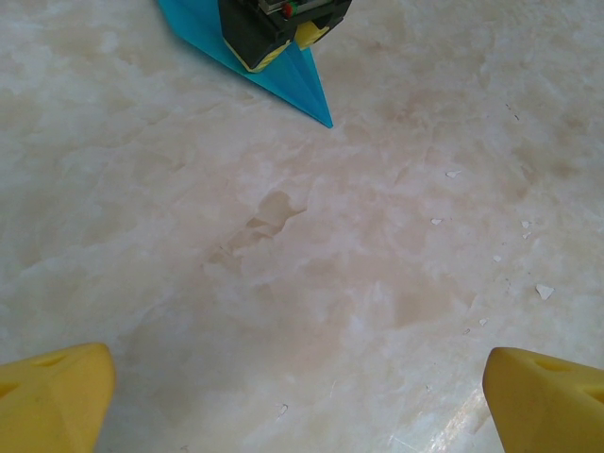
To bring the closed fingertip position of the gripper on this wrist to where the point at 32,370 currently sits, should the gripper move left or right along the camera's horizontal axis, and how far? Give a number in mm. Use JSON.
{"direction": "left", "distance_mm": 55}

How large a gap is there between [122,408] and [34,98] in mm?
229

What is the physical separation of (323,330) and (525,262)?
0.176 meters

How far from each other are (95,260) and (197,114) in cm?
13.5

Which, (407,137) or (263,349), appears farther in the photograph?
(407,137)

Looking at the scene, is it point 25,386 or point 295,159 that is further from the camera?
point 295,159

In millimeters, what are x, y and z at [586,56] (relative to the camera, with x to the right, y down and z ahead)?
(340, -203, 429)

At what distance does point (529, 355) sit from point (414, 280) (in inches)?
7.32

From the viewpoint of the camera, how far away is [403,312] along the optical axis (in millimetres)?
255

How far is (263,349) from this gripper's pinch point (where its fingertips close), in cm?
14.2

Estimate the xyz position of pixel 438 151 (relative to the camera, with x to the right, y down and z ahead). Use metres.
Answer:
(0.125, -0.068, 0.324)

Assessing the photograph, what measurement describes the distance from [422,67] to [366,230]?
0.652 ft

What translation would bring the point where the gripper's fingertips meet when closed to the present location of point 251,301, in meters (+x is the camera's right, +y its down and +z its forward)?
(-0.029, 0.012, 0.146)

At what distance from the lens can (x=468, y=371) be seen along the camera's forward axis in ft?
0.808

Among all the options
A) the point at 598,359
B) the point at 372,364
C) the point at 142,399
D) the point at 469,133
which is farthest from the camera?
the point at 469,133

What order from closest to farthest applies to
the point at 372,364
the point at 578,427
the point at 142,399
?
the point at 578,427
the point at 142,399
the point at 372,364

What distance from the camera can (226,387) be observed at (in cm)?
21.6

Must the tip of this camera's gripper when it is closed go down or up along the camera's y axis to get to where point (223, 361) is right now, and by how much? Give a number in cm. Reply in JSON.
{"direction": "down", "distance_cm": 4.5}

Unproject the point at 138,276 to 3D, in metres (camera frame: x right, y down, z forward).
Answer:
(-0.099, 0.029, 0.233)

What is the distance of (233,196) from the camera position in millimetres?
268

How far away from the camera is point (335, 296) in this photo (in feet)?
0.824

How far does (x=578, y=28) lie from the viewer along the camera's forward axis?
0.451m

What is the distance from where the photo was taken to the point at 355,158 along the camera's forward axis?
0.304 metres

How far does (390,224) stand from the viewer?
283 millimetres

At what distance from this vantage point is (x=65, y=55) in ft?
0.960

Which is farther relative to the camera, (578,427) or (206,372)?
(206,372)

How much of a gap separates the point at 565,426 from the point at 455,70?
38.2 centimetres
